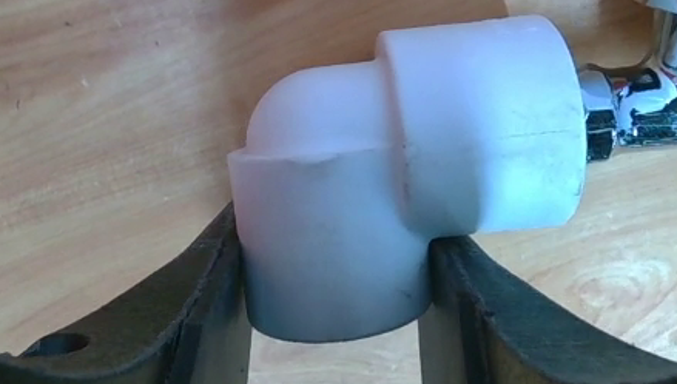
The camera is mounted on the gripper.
### Please report the distance between the lens and the spot at pixel column 82, row 45.
roughly 13.4 centimetres

### From the camera's point of view, is the spot at pixel column 323, row 327 more than 4.5 centimetres away? (Y/N)
Y

### I need the actual distance from the spot at pixel column 47, row 136 to the spot at pixel column 122, row 262, not the on-screen one.
roughly 3.6 centimetres

### Find the depth of the spot at pixel column 122, row 262.
roughly 16.2 centimetres

### What's the front-to-back distance from the spot at pixel column 540, row 104 to the spot at pixel column 47, row 136, relative to the camera?
roughly 4.3 centimetres

### In terms of depth, which comes first from the camera: the spot at pixel column 344, row 298 or the spot at pixel column 605, row 253?
the spot at pixel column 344, row 298

